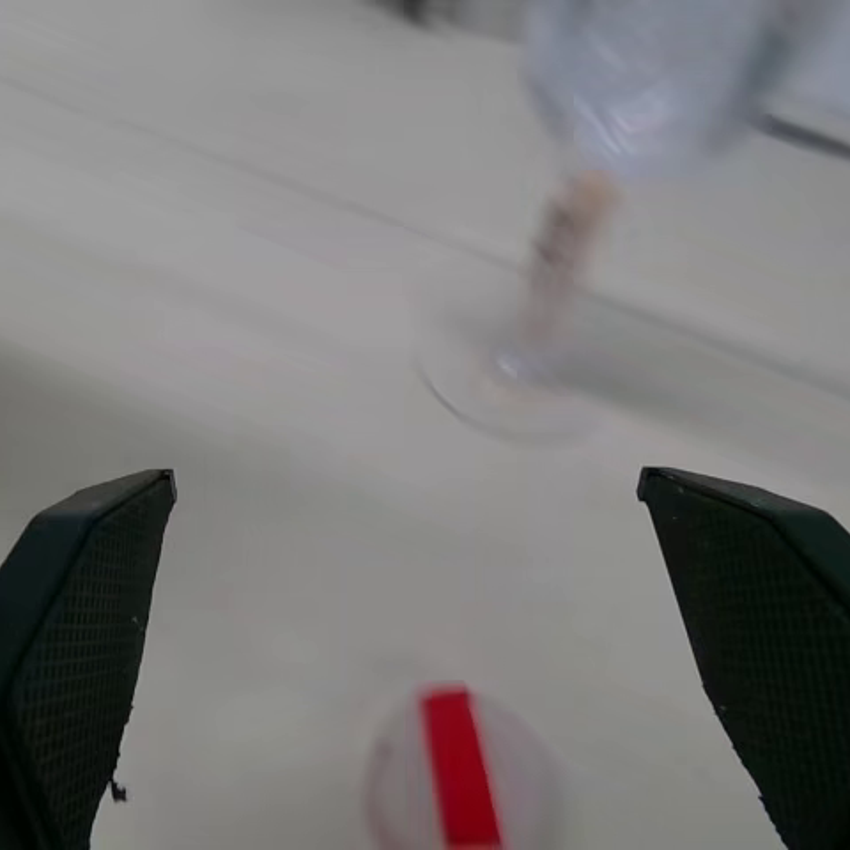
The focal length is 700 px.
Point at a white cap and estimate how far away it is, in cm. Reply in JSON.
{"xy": [461, 790], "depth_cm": 15.5}
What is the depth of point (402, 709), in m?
0.17
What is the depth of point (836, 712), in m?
0.06
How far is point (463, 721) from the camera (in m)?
0.16
